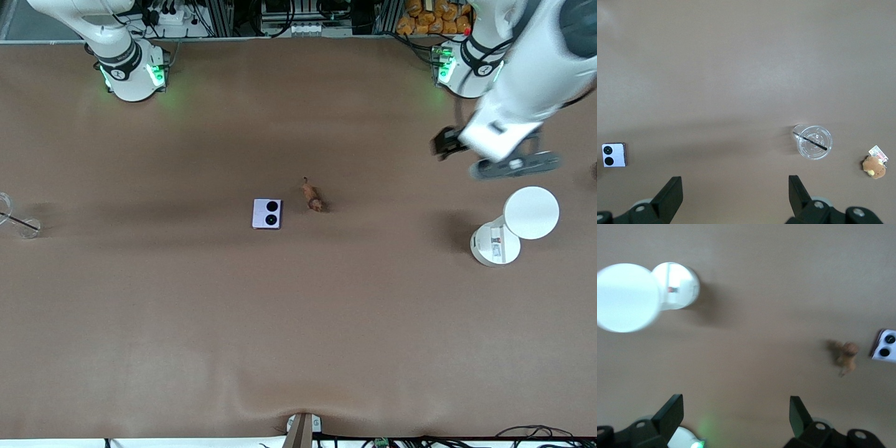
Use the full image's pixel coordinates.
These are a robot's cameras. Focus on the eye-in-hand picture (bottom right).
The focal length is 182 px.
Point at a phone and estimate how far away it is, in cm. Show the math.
Location: (885, 345)
Endpoints: (882, 328), (882, 361)
Size in pixels = 361 - 328 = 33 px
Actual size ≈ 9.4 cm
Distance = focal length × actual size / size in pixels = 182 × 9.4 / 33 = 51.8 cm
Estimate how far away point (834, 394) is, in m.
0.570
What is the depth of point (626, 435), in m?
0.100
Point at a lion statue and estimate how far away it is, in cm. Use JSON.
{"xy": [846, 354], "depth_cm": 47.0}
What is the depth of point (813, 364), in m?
0.543
